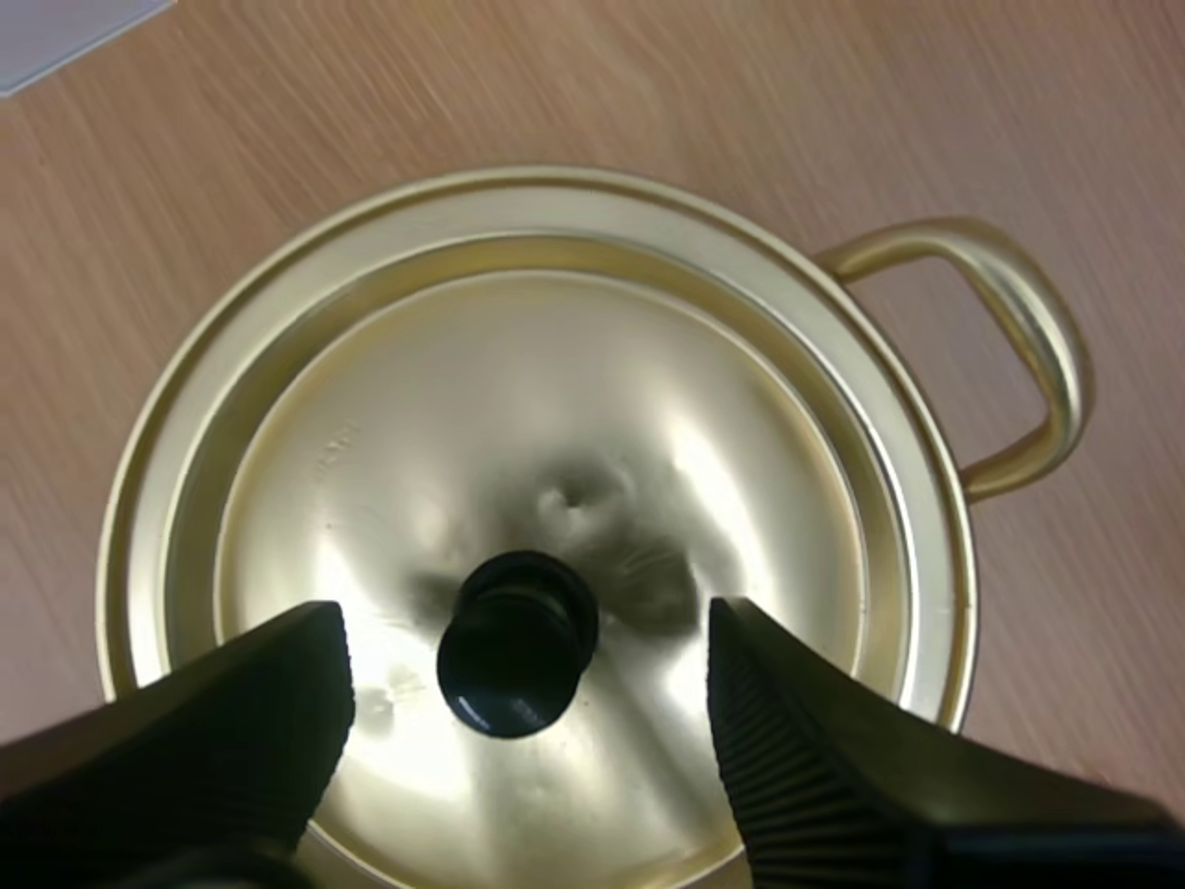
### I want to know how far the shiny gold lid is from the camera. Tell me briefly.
The camera is separated from the shiny gold lid by 14.3 centimetres.

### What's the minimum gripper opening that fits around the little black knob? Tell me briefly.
The little black knob is roughly 2.3 centimetres across.

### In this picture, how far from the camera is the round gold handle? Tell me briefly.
The round gold handle lies at roughly 11.2 centimetres from the camera.

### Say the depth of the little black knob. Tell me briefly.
From the viewpoint of this photo, the little black knob is 11.4 centimetres away.

